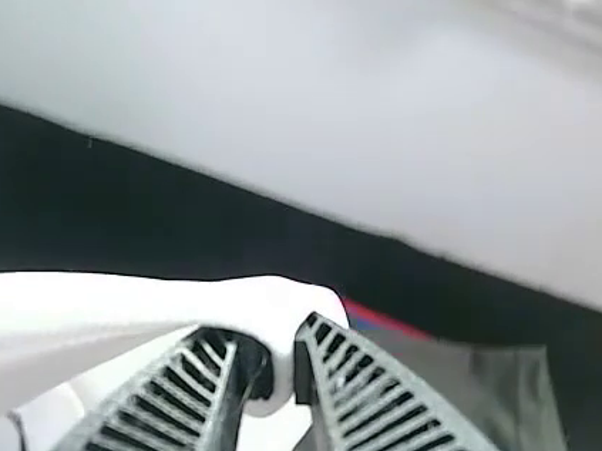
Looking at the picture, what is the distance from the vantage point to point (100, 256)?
0.48m

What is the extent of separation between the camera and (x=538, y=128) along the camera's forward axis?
50.6cm

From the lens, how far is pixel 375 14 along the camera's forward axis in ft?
1.54

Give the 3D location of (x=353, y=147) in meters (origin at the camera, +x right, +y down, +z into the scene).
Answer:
(0.045, -0.067, 0.553)

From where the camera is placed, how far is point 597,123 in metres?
0.49

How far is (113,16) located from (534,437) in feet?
1.47

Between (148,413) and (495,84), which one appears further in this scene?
(495,84)

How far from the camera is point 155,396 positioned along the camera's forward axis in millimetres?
102

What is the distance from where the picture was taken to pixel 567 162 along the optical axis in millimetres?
522

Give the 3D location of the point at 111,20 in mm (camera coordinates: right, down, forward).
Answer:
(-153, -165, 520)

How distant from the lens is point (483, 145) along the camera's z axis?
0.53 m

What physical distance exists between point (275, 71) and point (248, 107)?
0.144 ft

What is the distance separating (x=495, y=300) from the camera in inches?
22.67

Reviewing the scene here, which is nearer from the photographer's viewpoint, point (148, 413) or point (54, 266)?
point (148, 413)

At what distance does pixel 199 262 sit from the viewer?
1.666 feet

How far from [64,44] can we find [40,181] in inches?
4.73

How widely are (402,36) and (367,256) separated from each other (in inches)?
7.53

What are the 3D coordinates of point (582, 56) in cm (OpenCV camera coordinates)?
(20.1, -12.1, 45.9)

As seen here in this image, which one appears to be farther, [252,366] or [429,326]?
[429,326]

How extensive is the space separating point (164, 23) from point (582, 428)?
1.493ft

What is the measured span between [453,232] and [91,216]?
315 mm
